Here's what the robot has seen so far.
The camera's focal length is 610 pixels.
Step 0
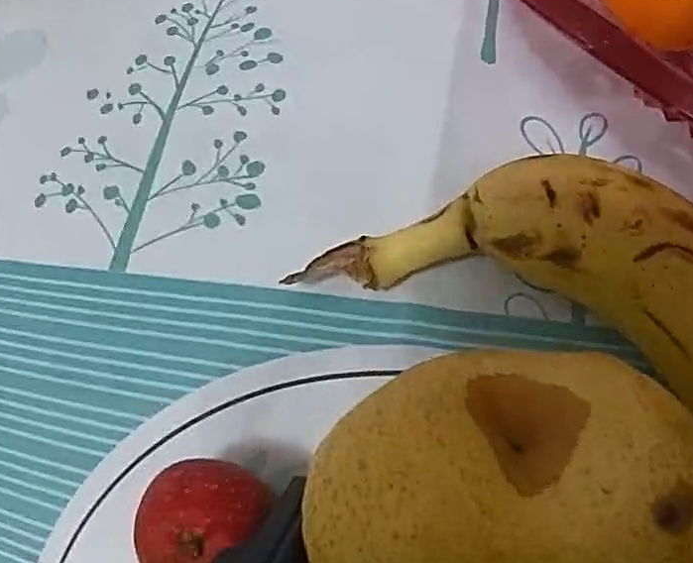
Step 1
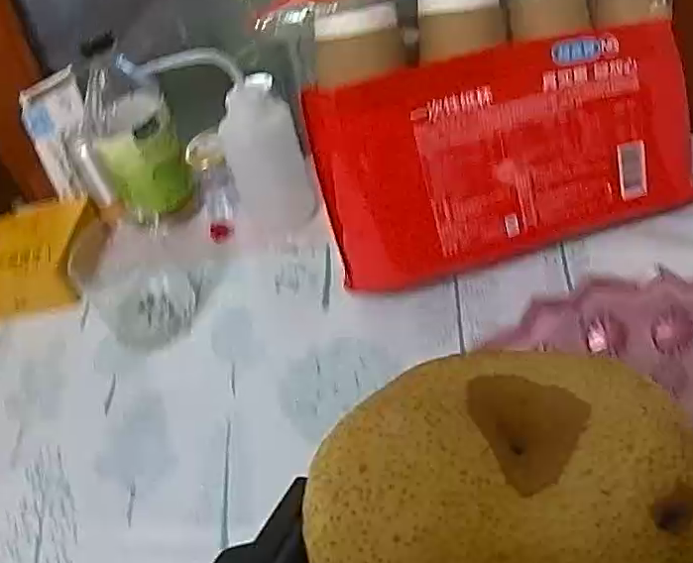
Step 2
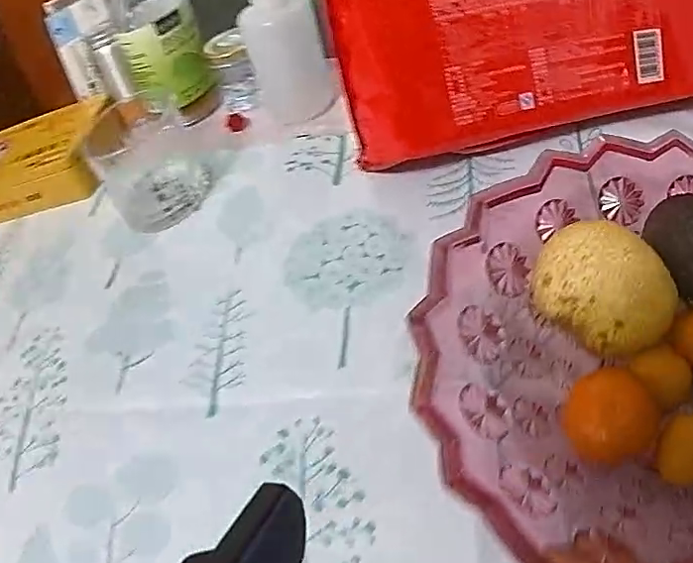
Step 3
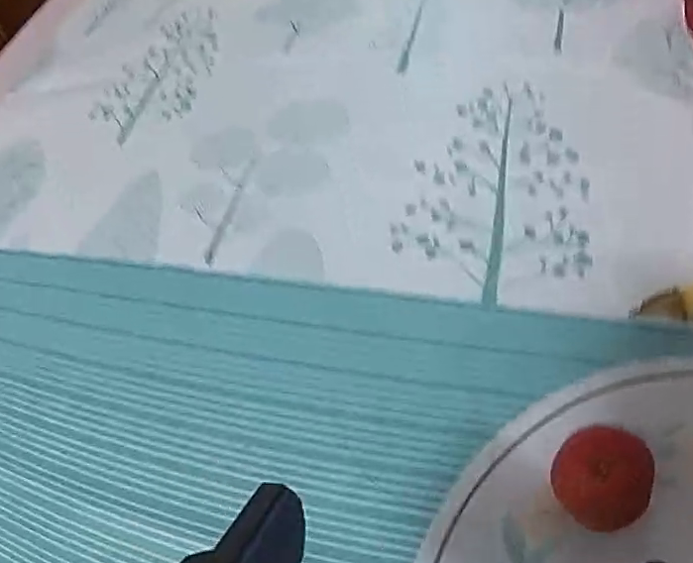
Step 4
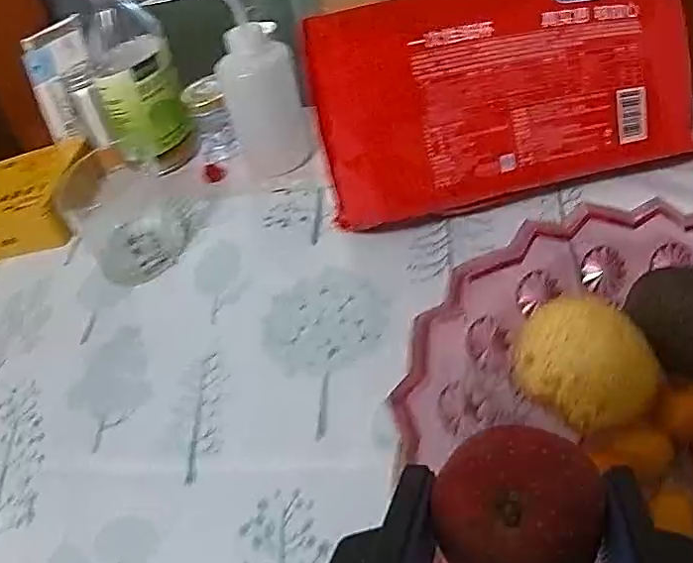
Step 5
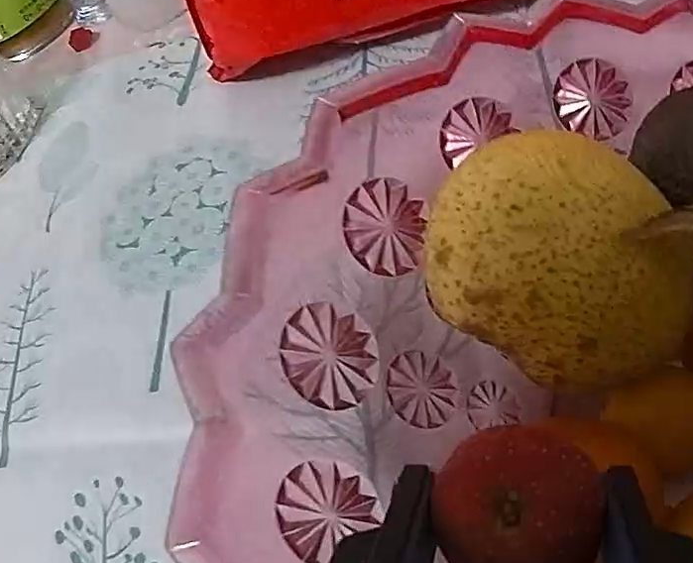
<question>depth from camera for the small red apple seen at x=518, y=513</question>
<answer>It's 0.093 metres away.</answer>
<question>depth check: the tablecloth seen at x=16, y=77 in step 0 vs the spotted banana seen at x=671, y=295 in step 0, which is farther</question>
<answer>The tablecloth is the more distant one.</answer>
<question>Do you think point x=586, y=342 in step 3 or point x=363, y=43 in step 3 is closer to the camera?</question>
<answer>It looks like point x=586, y=342 in step 3 is nearer.</answer>
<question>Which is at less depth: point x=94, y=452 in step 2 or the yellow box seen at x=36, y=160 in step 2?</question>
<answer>Point x=94, y=452 in step 2, it seems.</answer>
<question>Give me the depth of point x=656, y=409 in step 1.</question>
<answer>It's roughly 0.086 metres from the lens.</answer>
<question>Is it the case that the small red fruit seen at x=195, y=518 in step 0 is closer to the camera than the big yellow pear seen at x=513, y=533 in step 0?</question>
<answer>No.</answer>
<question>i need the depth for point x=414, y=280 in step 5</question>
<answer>Its depth is about 0.181 metres.</answer>
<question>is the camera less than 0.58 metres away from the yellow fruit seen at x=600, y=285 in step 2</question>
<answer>Yes.</answer>
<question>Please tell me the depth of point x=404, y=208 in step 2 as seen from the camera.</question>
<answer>Maybe 0.424 metres.</answer>
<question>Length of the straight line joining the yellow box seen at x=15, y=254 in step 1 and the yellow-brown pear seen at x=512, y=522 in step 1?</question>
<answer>About 0.589 metres, straight-line.</answer>
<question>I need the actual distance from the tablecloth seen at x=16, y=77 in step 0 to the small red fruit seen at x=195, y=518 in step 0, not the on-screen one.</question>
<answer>Looks like 0.201 metres.</answer>
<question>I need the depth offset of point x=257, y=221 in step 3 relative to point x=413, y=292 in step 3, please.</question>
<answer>0.040 metres behind.</answer>
